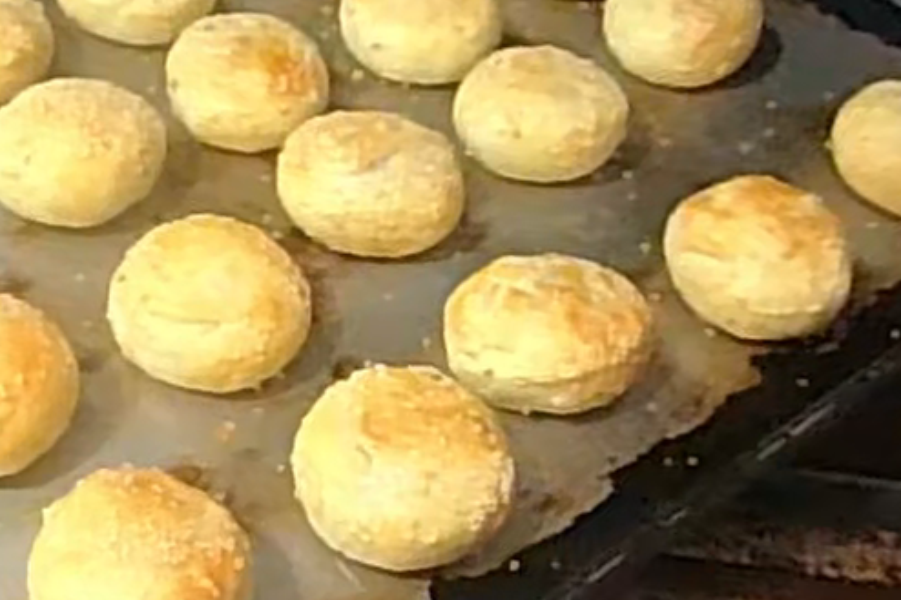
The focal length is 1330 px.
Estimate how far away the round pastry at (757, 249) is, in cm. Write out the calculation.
Edges: (663, 259), (853, 260)
True span ~ 6.4 cm
Apparent span = sqrt((853 - 663)**2 + (260 - 259)**2) = 190 px
Distance = focal length * true span / apparent span = 1330 * 6.4 / 190 = 44.8 cm
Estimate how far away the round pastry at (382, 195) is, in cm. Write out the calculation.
Edges: (275, 185), (466, 185)
True span ~ 6.7 cm
Apparent span = 466 - 275 = 191 px
Distance = focal length * true span / apparent span = 1330 * 6.7 / 191 = 46.7 cm
